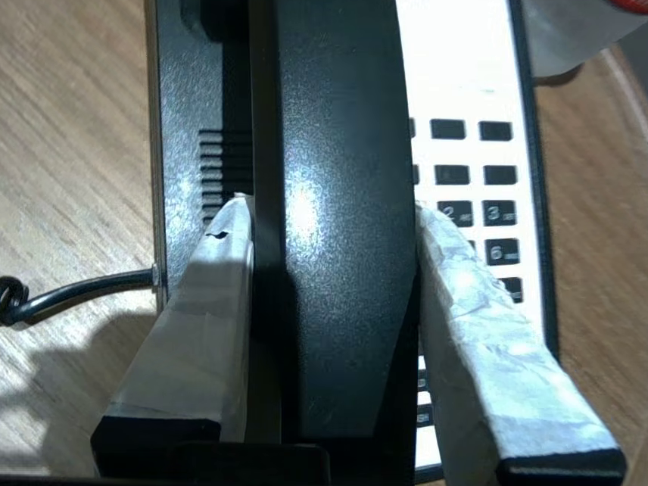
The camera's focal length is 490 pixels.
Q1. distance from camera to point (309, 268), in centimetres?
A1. 9 centimetres.

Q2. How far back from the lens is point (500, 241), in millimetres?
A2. 193 millimetres.

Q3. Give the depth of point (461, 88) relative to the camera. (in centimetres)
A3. 19 centimetres.

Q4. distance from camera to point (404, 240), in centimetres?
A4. 9 centimetres.

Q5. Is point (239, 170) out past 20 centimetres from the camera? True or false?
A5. False.

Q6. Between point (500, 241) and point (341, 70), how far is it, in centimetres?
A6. 12 centimetres.

